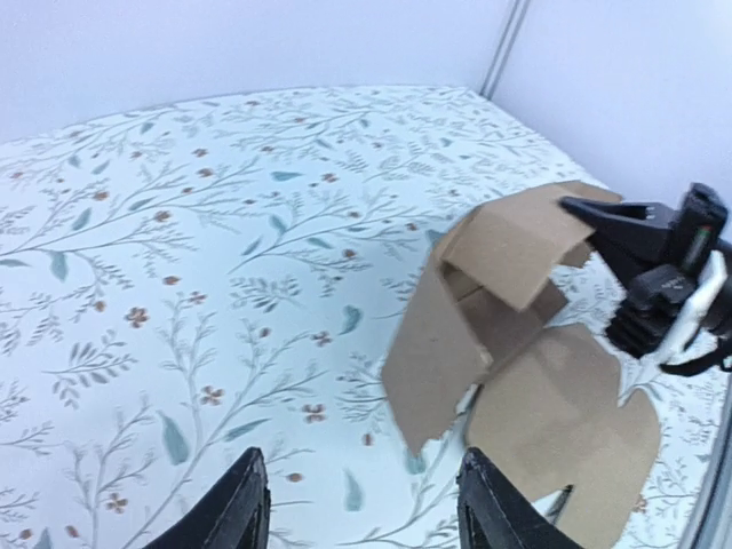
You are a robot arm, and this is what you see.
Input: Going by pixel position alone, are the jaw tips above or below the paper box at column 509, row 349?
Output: Below.
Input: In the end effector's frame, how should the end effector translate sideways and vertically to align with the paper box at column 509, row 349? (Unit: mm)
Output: Right by 115 millimeters and down by 93 millimeters.
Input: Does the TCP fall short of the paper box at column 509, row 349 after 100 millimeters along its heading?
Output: Yep.
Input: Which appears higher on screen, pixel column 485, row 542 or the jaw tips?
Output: The jaw tips.
